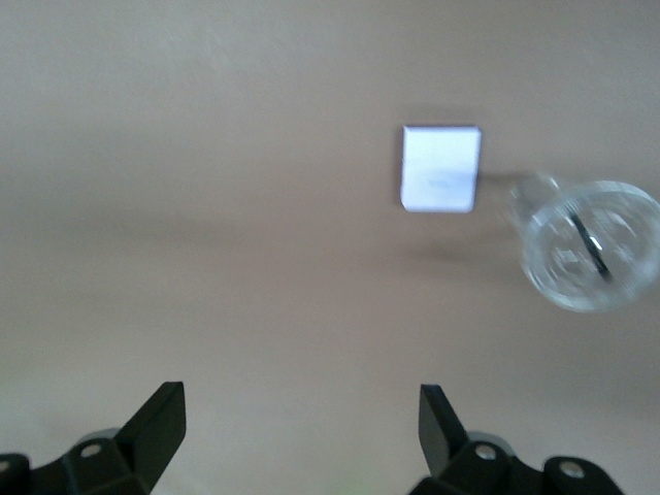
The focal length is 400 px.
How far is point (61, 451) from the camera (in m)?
0.686
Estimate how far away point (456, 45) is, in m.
0.383
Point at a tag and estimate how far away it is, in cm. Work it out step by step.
Position in the image: (440, 155)
Edge pixels: (440, 212), (441, 127)
Apparent size = √((441 − 440)² + (212 − 127)²) = 85 px
True size ≈ 8.9 cm
Depth = focal length × true size ÷ apparent size = 400 × 8.9 ÷ 85 = 41.9 cm
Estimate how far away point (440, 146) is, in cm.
41.1
